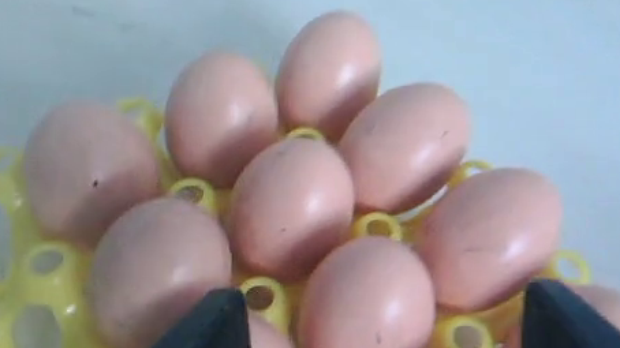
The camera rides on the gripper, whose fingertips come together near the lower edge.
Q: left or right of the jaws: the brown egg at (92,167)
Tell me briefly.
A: Confirmed: left.
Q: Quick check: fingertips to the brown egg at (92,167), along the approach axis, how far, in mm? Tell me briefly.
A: Something like 100 millimeters.
